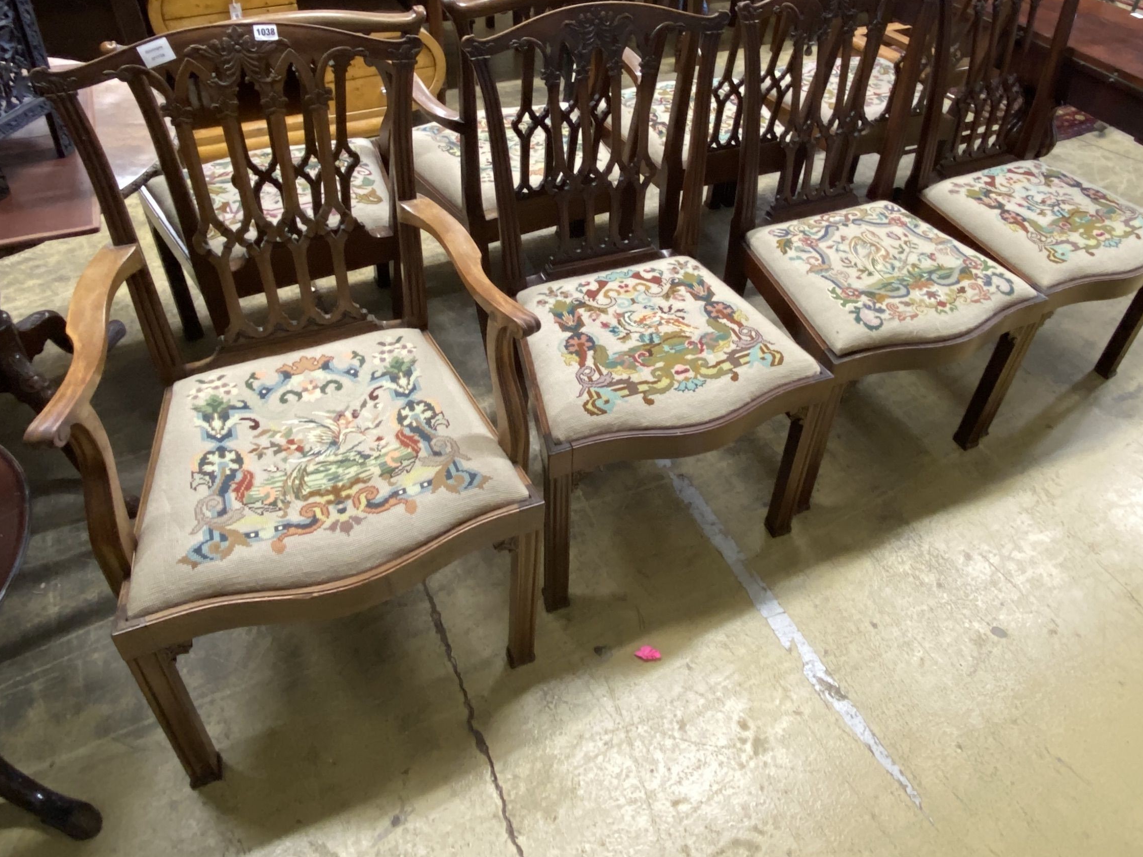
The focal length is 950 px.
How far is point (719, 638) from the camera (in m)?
1.672
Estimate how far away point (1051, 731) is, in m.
1.570
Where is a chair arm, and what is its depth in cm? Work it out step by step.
Position in the image: (83, 419)
Edges: (97, 253), (111, 590)
Size in the image = √((111 - 97)² + (590 - 253)²) = 337 px
Real size ≈ 42.9 cm
Distance = focal length · real size / size in the image = 950 · 42.9 / 337 = 120.9 cm
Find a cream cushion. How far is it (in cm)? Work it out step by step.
Position in the image: (312, 468)
Edges: (138, 534), (478, 411)
Size in the image = √((478 - 138)² + (534 - 411)²) = 362 px
Real size ≈ 50.9 cm
Distance = focal length · real size / size in the image = 950 · 50.9 / 362 = 133.6 cm
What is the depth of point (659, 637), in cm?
167.0
